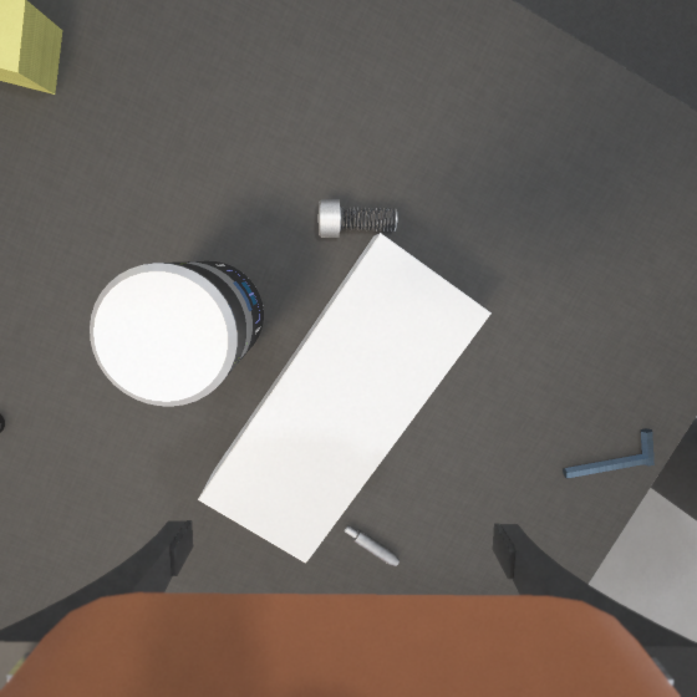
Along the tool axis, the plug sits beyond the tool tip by 210 mm.
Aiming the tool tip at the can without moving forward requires 85 mm left and 52 mm up.
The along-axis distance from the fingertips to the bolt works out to 193 mm.
